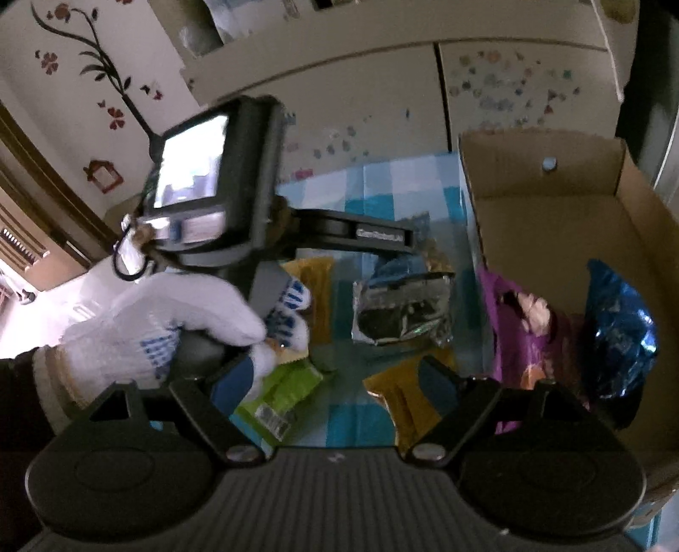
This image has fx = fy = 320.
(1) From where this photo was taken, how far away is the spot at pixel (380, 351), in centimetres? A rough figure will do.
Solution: approx. 24 cm
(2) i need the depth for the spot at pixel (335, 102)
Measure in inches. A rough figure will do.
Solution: approx. 12 in
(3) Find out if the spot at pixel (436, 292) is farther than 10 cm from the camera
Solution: yes
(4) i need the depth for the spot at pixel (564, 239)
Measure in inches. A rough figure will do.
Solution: approx. 9 in
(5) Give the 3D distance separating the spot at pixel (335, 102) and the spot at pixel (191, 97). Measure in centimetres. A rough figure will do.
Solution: approx. 67 cm
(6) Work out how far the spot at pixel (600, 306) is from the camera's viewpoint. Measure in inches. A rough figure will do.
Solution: approx. 5 in
